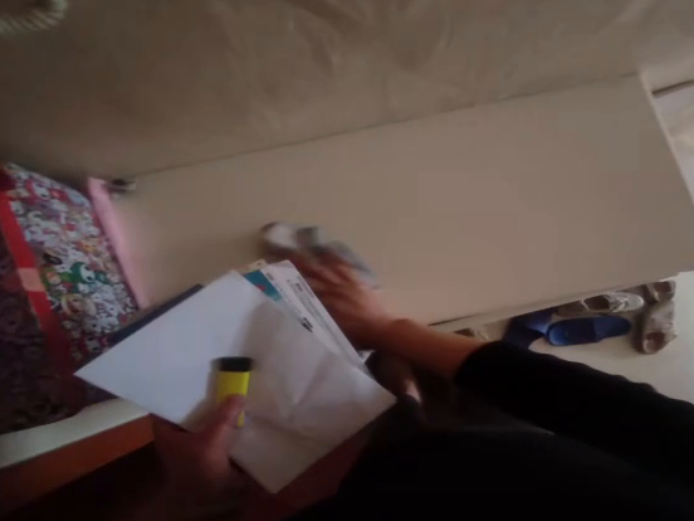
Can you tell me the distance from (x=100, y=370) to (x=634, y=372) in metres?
1.58

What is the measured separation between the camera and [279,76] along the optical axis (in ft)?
1.32

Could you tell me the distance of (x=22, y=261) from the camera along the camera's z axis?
36.7 cm

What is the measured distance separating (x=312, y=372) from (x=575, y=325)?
4.157ft

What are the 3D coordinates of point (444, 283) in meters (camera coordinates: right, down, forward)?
(0.212, 0.069, 0.827)

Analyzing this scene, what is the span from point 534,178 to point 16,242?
73.8cm

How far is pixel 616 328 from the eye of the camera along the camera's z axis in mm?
1297

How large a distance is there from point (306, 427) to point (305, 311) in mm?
135

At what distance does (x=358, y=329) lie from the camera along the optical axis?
0.41 m

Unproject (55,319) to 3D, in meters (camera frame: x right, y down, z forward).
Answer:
(-0.258, 0.072, 0.367)

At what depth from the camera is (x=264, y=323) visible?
1.111ft

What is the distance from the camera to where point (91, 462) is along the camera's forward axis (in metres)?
0.57

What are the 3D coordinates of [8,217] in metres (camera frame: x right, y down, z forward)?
(-0.291, -0.044, 0.382)

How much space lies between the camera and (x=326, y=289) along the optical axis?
1.406ft

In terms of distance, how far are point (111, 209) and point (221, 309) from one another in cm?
27.7

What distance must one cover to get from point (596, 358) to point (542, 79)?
1.23 meters

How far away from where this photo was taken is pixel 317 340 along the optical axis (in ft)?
1.10

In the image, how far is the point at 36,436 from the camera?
0.48 meters
